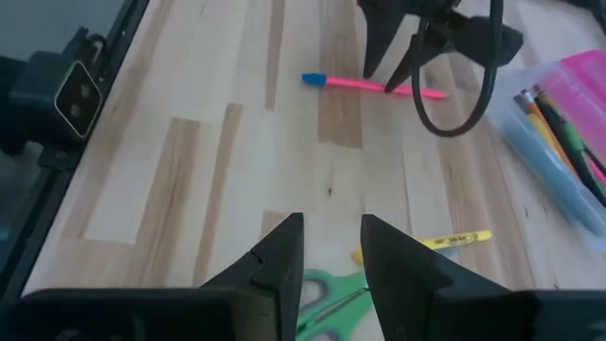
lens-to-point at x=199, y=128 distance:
267 millimeters
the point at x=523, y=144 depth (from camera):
337 millimeters
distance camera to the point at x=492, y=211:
307 millimeters
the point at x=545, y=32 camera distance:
503 millimeters
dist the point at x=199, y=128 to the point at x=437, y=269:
241 millimeters
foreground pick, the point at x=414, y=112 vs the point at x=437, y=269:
the point at x=437, y=269
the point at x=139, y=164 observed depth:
240 millimeters
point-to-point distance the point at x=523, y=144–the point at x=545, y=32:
303 millimeters
